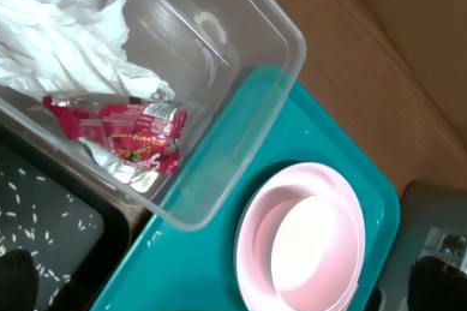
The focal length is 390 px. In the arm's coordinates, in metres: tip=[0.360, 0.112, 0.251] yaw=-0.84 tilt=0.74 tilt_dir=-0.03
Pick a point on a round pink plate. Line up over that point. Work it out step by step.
Round pink plate: at (304, 180)
Where the gripper would land: (55, 188)
Error right in the picture ≈ 0.256 m
Error up in the picture ≈ 0.001 m
Picture right, in the arm's axes = (cos(yaw), sin(yaw)) = (cos(-0.84), sin(-0.84)) = (0.667, -0.745)
Picture up, in the arm's axes = (-sin(yaw), cos(yaw)) = (0.745, 0.667)
Move = error right × picture right + error up × picture up = 0.256 × (0.667, -0.745) + 0.001 × (0.745, 0.667) = (0.171, -0.190) m
Goal = tip + move = (0.360, 0.112) + (0.171, -0.190) = (0.531, -0.078) m
Length of the move = √(0.171² + (-0.190)²) = 0.256 m
Lined up before moving (within 0.02 m)? 0.256 ≥ 0.02, so no
